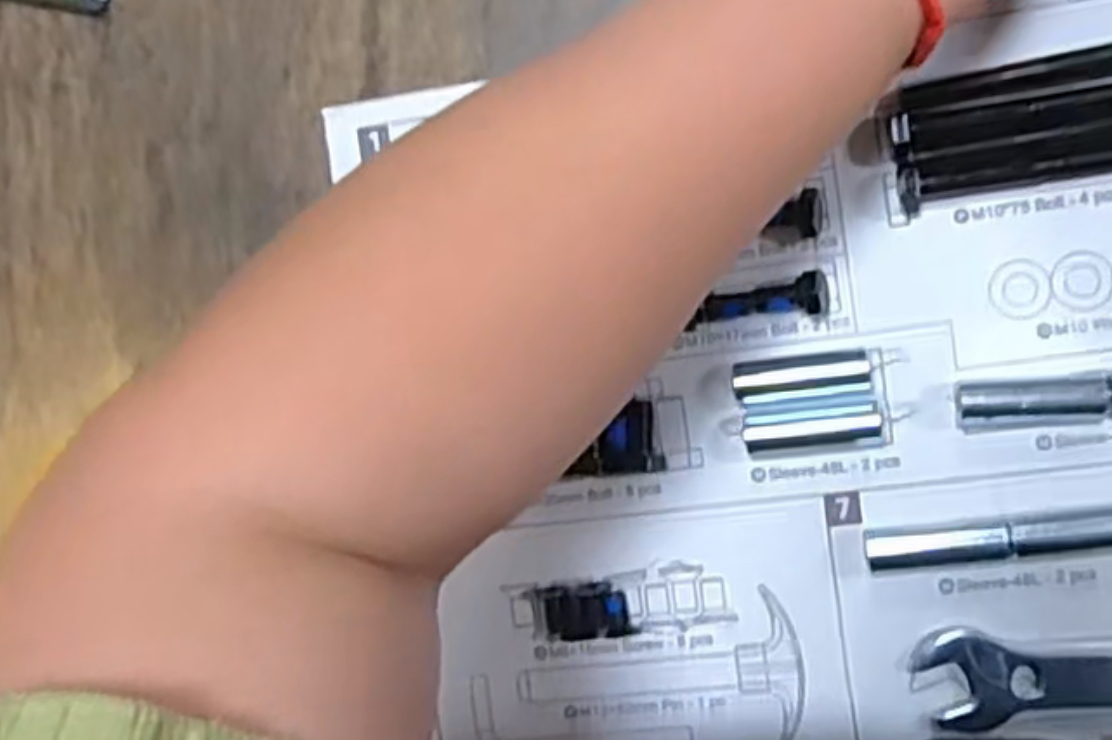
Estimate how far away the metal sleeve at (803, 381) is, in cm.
37.8
